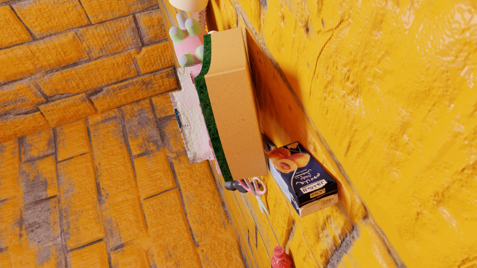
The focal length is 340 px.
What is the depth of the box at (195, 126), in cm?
71.9
